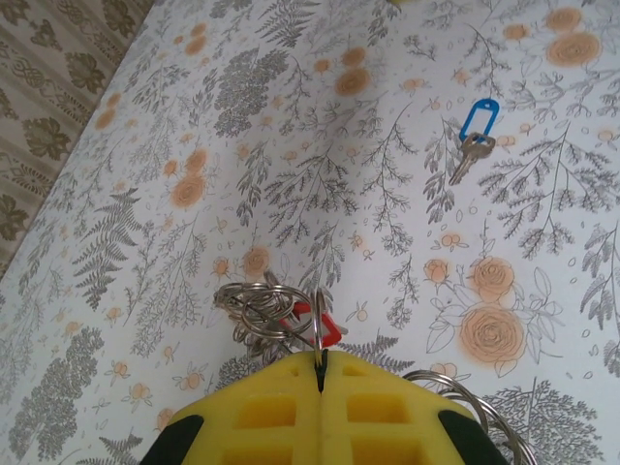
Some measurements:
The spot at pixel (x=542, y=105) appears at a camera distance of 31.2cm.
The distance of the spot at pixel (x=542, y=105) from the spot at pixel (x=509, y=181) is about 7.9cm.
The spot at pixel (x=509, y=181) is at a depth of 29.4cm.
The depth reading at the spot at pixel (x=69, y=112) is 61.4cm.
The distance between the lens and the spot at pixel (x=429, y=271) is 28.6cm.
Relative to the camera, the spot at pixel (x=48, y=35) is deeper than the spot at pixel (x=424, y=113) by 23.1cm.
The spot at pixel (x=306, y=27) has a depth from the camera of 48.9cm.
